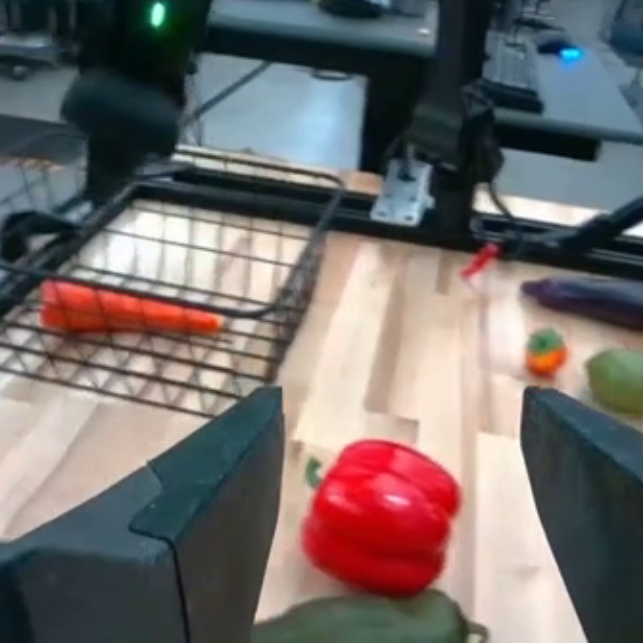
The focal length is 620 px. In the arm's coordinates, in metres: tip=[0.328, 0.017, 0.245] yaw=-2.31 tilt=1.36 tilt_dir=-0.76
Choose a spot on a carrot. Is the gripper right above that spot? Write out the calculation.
Carrot: at (129, 313)
Where the gripper would land: below the picture
Offset right in the picture ≈ -0.171 m
Offset up in the picture ≈ 0.350 m
Picture right, in the arm's axes = (cos(yaw), sin(yaw)) = (cos(-2.31), sin(-2.31)) = (-0.674, -0.739)
Picture up, in the arm's axes = (-sin(yaw), cos(yaw)) = (0.739, -0.674)
Move = offset right × picture right + offset up × picture up = -0.171 × (-0.674, -0.739) + 0.350 × (0.739, -0.674) = (0.374, -0.110) m
Goal = tip + move = (0.328, 0.017) + (0.374, -0.110) = (0.702, -0.093) m
Distance to move = √(0.374² + (-0.110)²) = 0.390 m
Lined up (within 0.02 m)? 0.390 ≥ 0.02, so no
